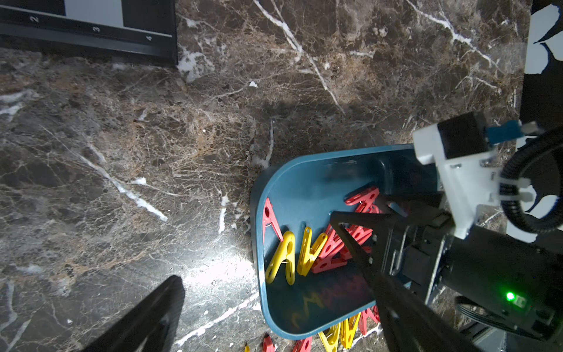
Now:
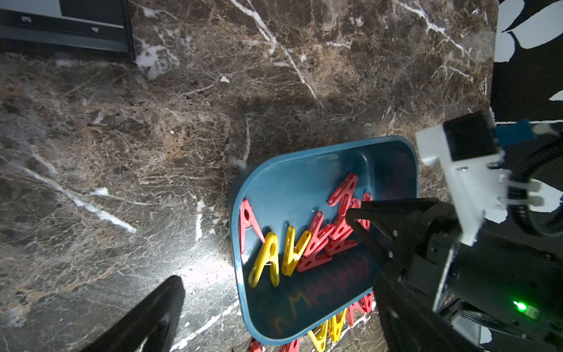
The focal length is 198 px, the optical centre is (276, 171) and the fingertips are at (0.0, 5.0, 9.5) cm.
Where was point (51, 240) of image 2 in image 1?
[97, 221]
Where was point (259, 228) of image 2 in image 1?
[277, 226]
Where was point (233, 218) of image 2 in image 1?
[258, 214]
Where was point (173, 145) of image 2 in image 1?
[204, 143]
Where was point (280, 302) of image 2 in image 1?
[295, 300]
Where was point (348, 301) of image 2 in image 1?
[361, 307]
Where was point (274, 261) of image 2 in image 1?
[291, 260]
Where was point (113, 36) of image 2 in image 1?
[161, 43]
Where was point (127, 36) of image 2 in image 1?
[173, 44]
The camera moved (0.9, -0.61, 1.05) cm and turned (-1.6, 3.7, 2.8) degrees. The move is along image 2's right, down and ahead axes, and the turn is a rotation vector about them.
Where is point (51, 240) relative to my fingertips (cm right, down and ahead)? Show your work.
In image 1: (97, 221)
Lens distortion: small
Corrected for the turn = (97, 221) rotated by (1.6, -3.7, -2.8) degrees = (77, 228)
Parallax in x = 77 - 51 = 26 px
Pixels from centre = 77 - 276 = -199 px
Depth = (focal length * move right - pixels from centre * move ahead) / parallax = (198 * 0.9 - (-199) * 1.05) / 26 = (178.2 - (-208.95)) / 26 = 387.15 / 26 = 14.9 cm
Right of the camera ~ -17.0 cm
Down from the camera ~ 5.0 cm
Offset = (right, down, depth) - fingertips = (-17.0, 5.0, 14.9) - (0.0, 5.0, 9.5) = (-17.0, 0.0, 5.4) cm
Between the fingers? no
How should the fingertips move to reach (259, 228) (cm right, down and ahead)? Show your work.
In image 1: (277, 226)
Lens distortion: small
Corrected for the turn = (277, 226) rotated by (1.6, -3.7, -2.8) degrees = (267, 220)
Parallax in x = 267 - 259 = 8 px, too small to triangulate
Estimated depth ~ 21.9 cm
Right of the camera ~ -1.9 cm
Down from the camera ~ 5.9 cm
Offset = (right, down, depth) - fingertips = (-1.9, 5.9, 21.9) - (0.0, 5.0, 9.5) = (-1.9, 0.9, 12.4) cm
Between the fingers? no
